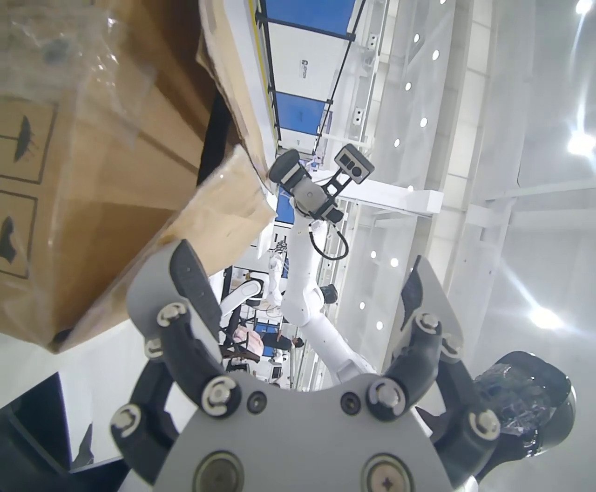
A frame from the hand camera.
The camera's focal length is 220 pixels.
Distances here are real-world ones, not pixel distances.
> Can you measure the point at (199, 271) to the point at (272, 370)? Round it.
approximately 15 ft
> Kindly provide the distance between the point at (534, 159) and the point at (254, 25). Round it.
approximately 15 ft
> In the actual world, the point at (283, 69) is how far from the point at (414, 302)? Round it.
approximately 13 ft
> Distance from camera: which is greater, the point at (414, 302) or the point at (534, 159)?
the point at (534, 159)
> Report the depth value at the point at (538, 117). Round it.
approximately 11 ft
